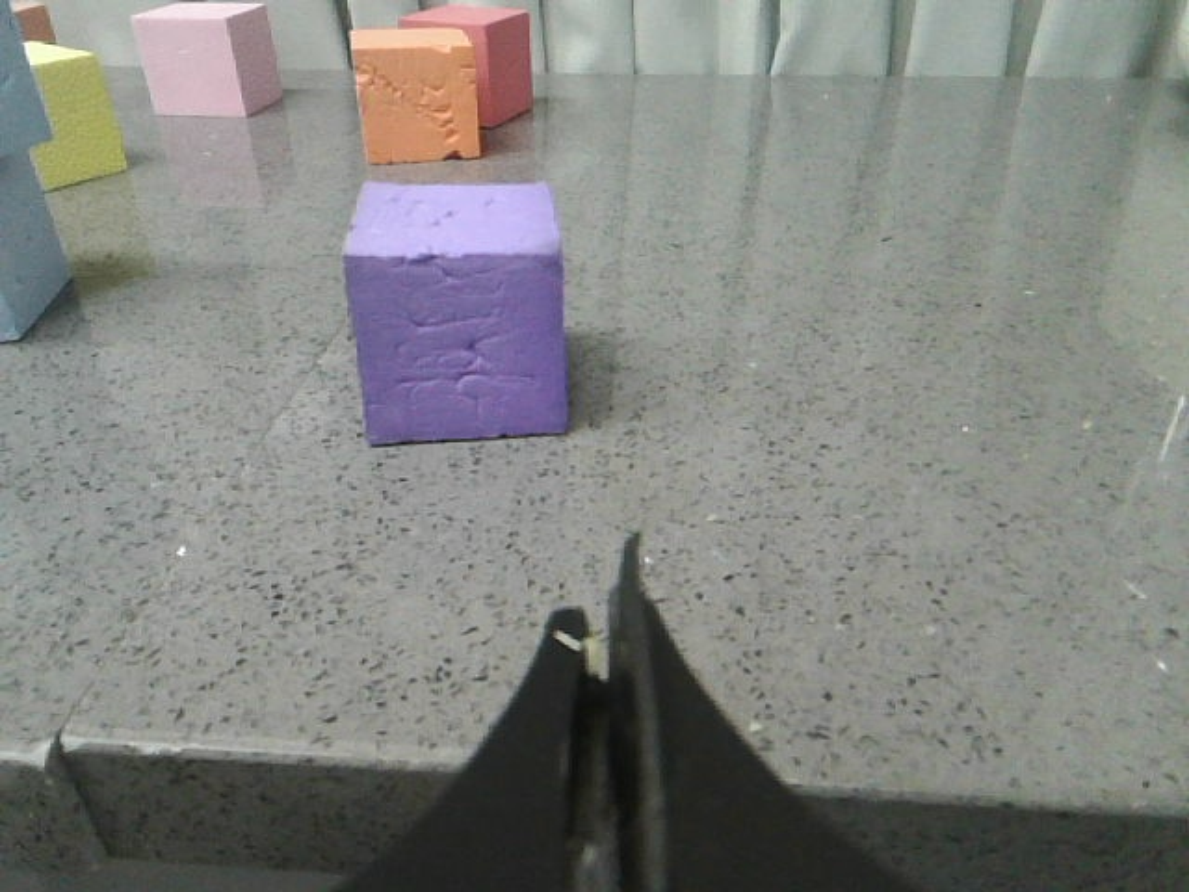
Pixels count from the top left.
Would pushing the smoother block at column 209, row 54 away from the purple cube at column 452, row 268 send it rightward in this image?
no
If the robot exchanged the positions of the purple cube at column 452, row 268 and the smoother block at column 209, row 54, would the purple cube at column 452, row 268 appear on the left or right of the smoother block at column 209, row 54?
left
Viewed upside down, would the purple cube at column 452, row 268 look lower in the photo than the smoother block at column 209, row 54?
no
